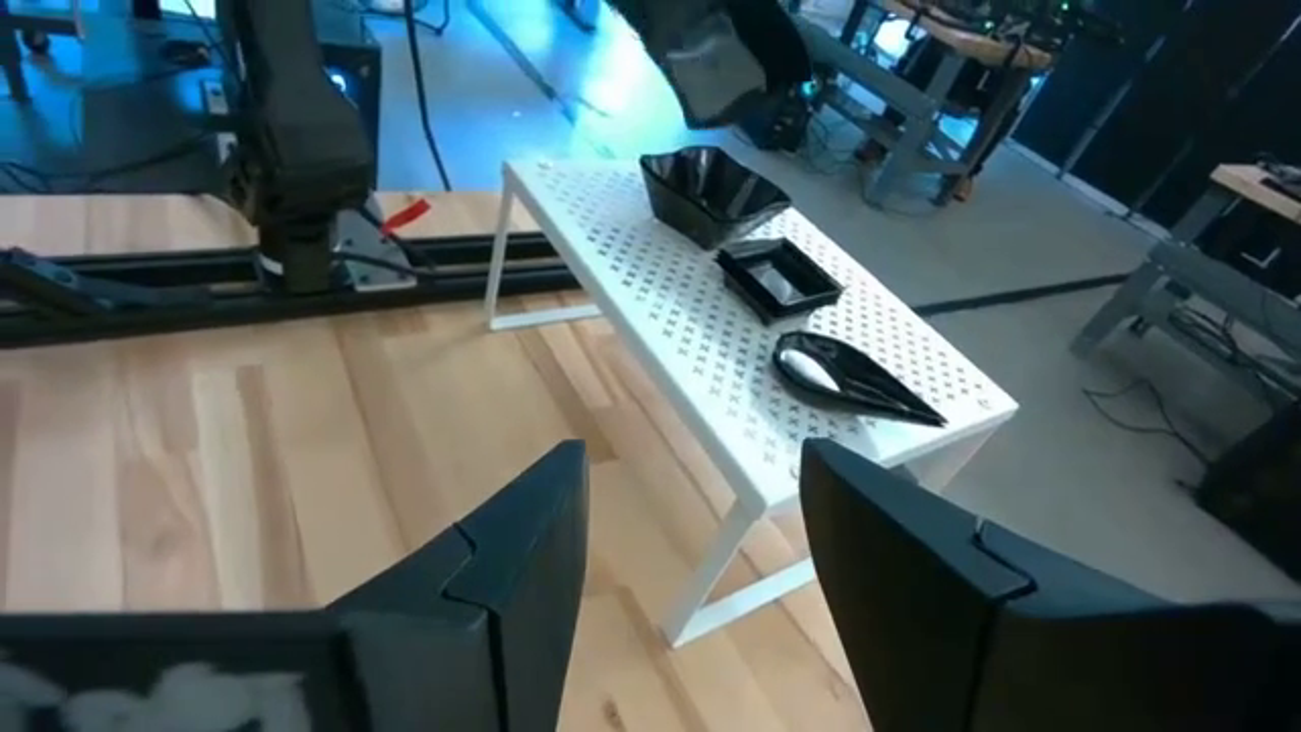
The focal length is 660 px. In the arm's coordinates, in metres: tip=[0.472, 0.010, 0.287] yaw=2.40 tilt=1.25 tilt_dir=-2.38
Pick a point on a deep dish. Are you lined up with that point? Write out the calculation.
Deep dish: pixel (712, 186)
Spot straight below the gripper: below the picture
Error right in the picture ~ 0.061 m
Error up in the picture ~ 0.383 m
Picture right, in the arm's axes = (cos(yaw), sin(yaw)) = (cos(2.40), sin(2.40)) = (-0.737, 0.675)
Picture up, in the arm's axes = (-sin(yaw), cos(yaw)) = (-0.675, -0.737)
Move = error right * picture right + error up * picture up = 0.061 * (-0.737, 0.675) + 0.383 * (-0.675, -0.737) = (-0.303, -0.241) m
New position = tip + move = (0.472, 0.010) + (-0.303, -0.241) = (0.169, -0.231) m
Distance to move = sqrt((-0.303)**2 + (-0.241)**2) = 0.387 m
Lined up (within 0.02 m)? 0.387 >= 0.02, so no
